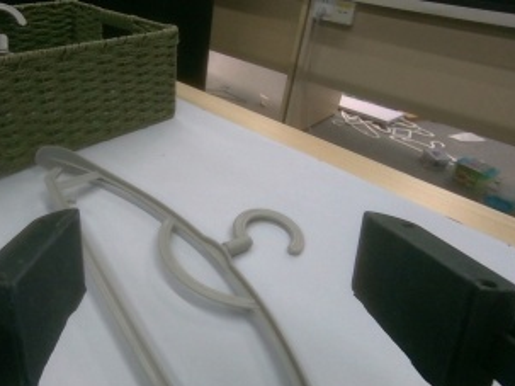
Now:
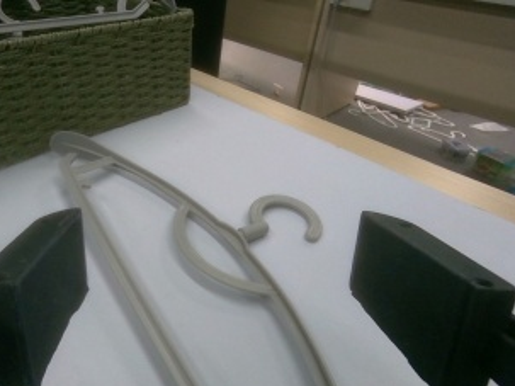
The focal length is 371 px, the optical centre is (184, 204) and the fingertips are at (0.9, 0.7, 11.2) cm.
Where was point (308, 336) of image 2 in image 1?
[289, 349]
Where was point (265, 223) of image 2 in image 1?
[249, 237]
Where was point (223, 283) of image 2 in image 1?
[207, 297]
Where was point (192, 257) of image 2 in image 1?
[177, 272]
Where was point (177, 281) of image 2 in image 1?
[162, 296]
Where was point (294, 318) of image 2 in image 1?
[277, 332]
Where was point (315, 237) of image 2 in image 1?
[297, 250]
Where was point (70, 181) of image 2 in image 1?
[55, 195]
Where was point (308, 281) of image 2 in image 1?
[291, 294]
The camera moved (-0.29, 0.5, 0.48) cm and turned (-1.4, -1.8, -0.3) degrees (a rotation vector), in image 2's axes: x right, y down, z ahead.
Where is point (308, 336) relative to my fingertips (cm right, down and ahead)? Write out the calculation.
In image 1: (289, 349)
Lens distortion: small
Without the rotation = (289, 349) rotated by (1.4, 1.8, 0.3) degrees = (300, 341)
Shift in x = 300 - 308 = -8 px, too small to triangulate
Depth by eye: about 23.1 cm
Right of the camera = (x - centre x) * depth / focal length = (308 - 184) * 23.1 / 371 = 7.7 cm
Down from the camera = (y - centre y) * depth / focal length = (336 - 204) * 23.1 / 371 = 8.2 cm
From the fingertips = (right, down, depth) - fingertips = (7.7, 8.2, 23.1) - (0.9, 0.7, 11.2) = (6.8, 7.5, 11.9) cm
Would closing now pinch that exact spot? no
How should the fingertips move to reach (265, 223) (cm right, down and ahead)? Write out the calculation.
In image 1: (249, 237)
Lens distortion: small
Without the rotation = (249, 237) rotated by (1.4, 1.8, 0.3) degrees = (261, 228)
Shift in y = 228 - 223 = 5 px, too small to triangulate
Depth by eye: about 31.2 cm
Right of the camera = (x - centre x) * depth / focal length = (265 - 184) * 31.2 / 371 = 6.8 cm
Down from the camera = (y - centre y) * depth / focal length = (223 - 204) * 31.2 / 371 = 1.6 cm
From the fingertips = (right, down, depth) - fingertips = (6.8, 1.6, 31.2) - (0.9, 0.7, 11.2) = (5.9, 0.9, 20.0) cm
Would closing now pinch that exact spot? no
